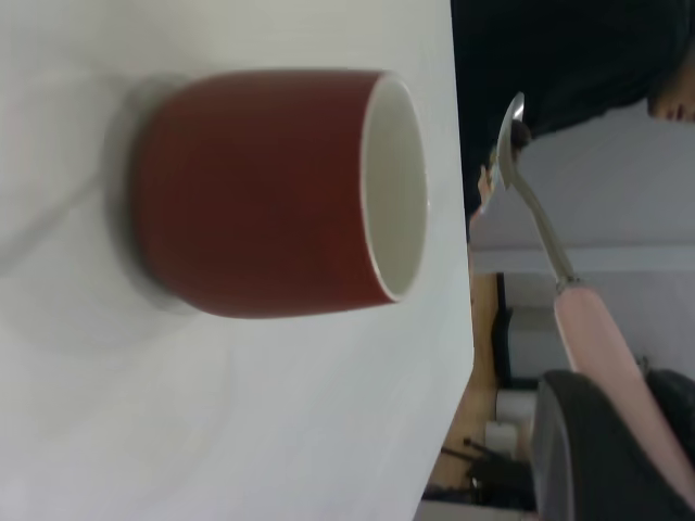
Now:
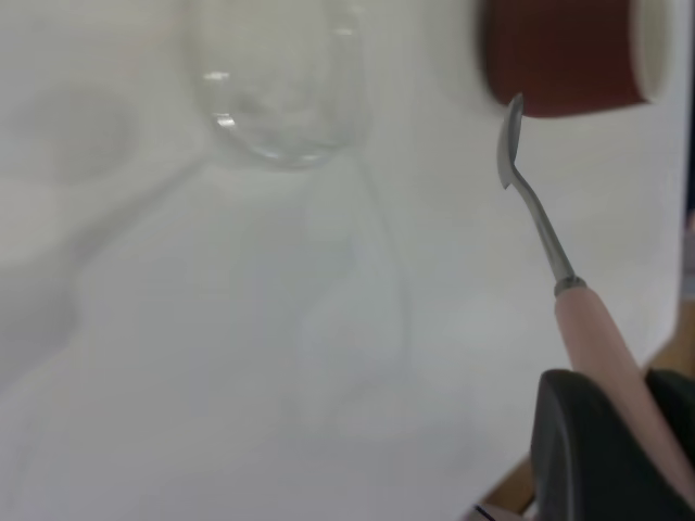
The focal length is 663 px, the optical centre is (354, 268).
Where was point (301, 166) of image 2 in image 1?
out of view
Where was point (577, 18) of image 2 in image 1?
[266, 203]
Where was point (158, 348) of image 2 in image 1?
out of view
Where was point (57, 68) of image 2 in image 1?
out of view
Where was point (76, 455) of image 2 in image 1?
out of view
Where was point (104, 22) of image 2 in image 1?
out of view
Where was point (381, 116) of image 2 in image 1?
out of view
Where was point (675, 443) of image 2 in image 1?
on the gripper
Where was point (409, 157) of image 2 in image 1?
[8, 490]
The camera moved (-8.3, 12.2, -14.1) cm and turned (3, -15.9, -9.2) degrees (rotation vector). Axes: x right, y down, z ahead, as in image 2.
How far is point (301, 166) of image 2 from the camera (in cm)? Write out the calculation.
Match in image 1: out of view, so can't triangulate
Depth by eye ≈ 28.8 cm
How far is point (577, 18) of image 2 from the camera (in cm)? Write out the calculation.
Match in image 1: (266, 203)
Lens distortion: small
Without the rotation = (266, 203) rotated by (-3, 15.9, 9.2) degrees = (459, 239)
Shift in y = 239 − 18 = 221 px
Pixels from centre = 239 − 268 = -29 px
Depth = (focal length × move down − pixels from centre × move ahead) / shift = (663 × 12.2 − (-29) × (-14.1)) / 221 = (8088.6 − 408.9) / 221 = 7679.7 / 221 = 34.7 cm
